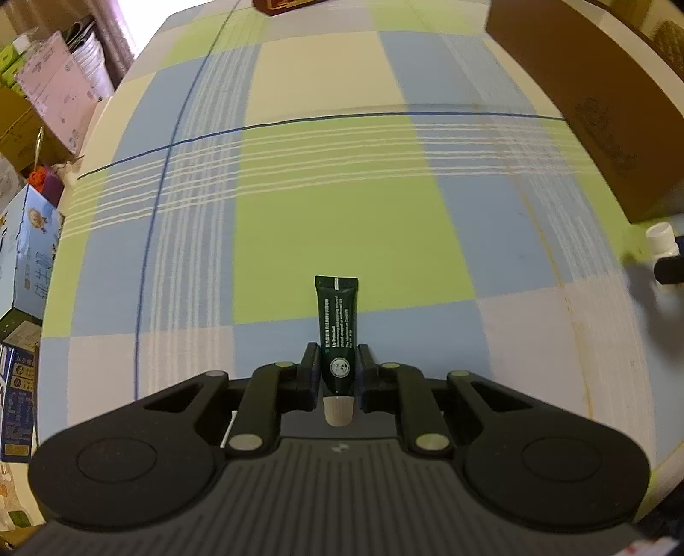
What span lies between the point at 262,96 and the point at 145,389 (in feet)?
0.878

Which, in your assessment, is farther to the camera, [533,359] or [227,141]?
[227,141]

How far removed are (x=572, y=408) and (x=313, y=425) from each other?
0.161 m

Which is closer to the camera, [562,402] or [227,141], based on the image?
[562,402]

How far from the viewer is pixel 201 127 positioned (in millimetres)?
254

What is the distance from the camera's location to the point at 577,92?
21.7 centimetres

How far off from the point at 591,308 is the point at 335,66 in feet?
1.050

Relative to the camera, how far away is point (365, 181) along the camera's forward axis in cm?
22.1

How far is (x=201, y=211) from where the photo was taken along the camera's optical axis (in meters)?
0.217

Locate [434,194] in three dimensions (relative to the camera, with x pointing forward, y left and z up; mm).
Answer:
(215, -67, 57)

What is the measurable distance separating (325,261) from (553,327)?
15.6 cm

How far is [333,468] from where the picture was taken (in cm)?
5.4

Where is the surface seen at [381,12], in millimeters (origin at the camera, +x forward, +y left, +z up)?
(342, -59, 377)

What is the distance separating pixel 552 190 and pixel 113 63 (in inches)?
66.08

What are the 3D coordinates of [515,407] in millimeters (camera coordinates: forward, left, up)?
(74, -49, -37)

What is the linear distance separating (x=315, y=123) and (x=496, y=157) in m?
0.154

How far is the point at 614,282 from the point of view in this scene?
180 mm

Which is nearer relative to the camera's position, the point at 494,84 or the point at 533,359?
the point at 533,359

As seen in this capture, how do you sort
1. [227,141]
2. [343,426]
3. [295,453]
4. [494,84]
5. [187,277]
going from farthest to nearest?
[494,84], [227,141], [187,277], [343,426], [295,453]

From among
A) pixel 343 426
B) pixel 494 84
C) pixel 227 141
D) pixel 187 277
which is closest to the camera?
pixel 343 426

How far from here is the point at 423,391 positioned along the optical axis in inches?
3.32

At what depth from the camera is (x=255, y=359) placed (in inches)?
6.82

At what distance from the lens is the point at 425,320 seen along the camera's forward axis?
17.9 centimetres
